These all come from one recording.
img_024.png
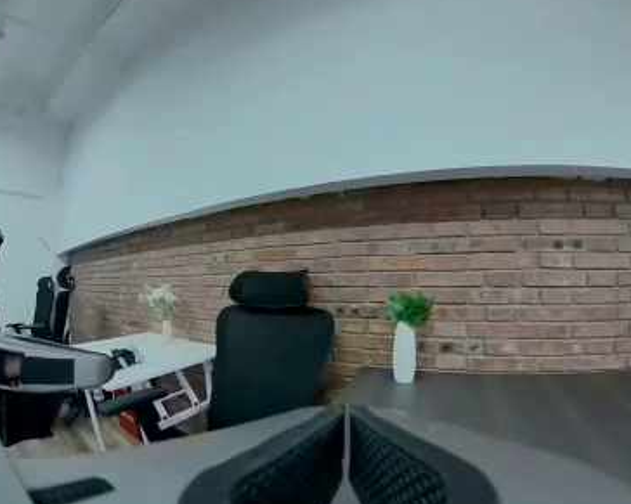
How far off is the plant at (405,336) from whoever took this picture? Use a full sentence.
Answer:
From the viewpoint of this photo, the plant at (405,336) is 754 mm away.
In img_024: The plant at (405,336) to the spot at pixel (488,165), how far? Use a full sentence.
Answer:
The distance separating the plant at (405,336) and the spot at pixel (488,165) is roughly 591 mm.
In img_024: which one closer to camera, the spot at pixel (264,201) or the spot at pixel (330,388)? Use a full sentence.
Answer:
Weighing the spot at pixel (264,201) against the spot at pixel (330,388) for camera distance, the nearer is the spot at pixel (330,388).
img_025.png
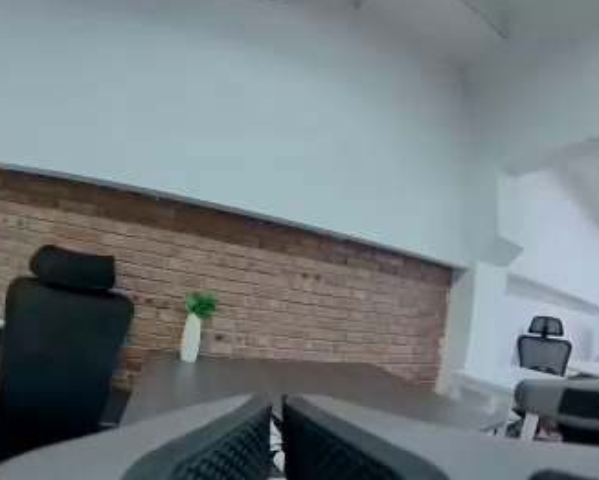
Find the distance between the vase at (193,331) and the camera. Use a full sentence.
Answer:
The distance between the lens and the vase at (193,331) is 1046 mm.
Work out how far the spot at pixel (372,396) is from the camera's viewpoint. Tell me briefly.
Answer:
The spot at pixel (372,396) sits 955 mm from the camera.
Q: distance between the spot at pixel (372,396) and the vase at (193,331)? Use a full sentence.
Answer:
The estimated distance from the vase at (193,331) to the spot at pixel (372,396) is 751 mm.
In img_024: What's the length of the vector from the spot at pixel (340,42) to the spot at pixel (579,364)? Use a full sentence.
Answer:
The spot at pixel (340,42) and the spot at pixel (579,364) are 1542 mm apart.
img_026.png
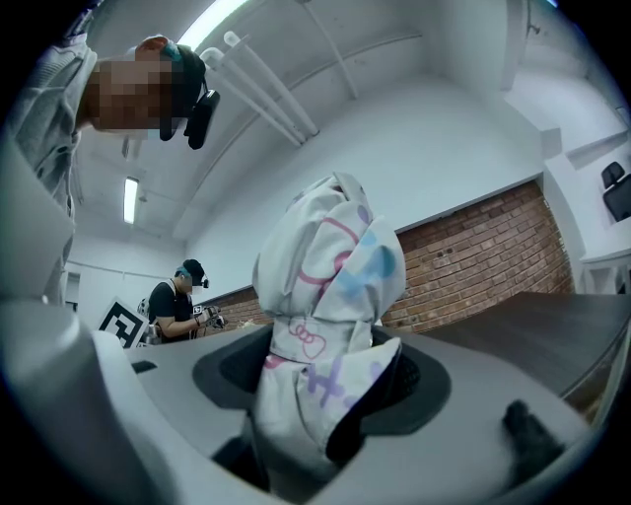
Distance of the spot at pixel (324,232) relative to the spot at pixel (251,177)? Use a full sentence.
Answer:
As the crow flies, the spot at pixel (251,177) to the spot at pixel (324,232) is 2341 mm.
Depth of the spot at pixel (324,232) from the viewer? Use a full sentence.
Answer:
The camera depth at the spot at pixel (324,232) is 91 mm.
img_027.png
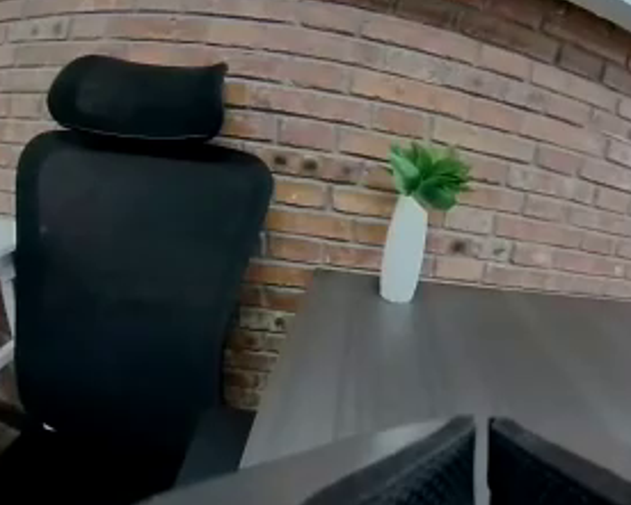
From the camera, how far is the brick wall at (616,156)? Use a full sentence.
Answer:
The brick wall at (616,156) lies at roughly 581 mm from the camera.
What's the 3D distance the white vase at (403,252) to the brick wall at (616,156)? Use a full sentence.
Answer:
Between the white vase at (403,252) and the brick wall at (616,156), the distance is 580 mm.
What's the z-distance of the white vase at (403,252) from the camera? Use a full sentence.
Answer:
The distance from the camera to the white vase at (403,252) is 611 mm.
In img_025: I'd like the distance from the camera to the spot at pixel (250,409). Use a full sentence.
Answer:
As far as I can tell, the spot at pixel (250,409) is 90 mm from the camera.
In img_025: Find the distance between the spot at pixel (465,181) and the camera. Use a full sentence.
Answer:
The camera's distance to the spot at pixel (465,181) comes out to 1887 mm.
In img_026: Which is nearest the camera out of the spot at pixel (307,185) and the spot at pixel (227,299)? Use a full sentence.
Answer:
Of the spot at pixel (307,185) and the spot at pixel (227,299), the shallower in depth is the spot at pixel (307,185).
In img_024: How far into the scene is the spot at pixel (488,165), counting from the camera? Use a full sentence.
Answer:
The spot at pixel (488,165) has a depth from the camera of 680 mm.
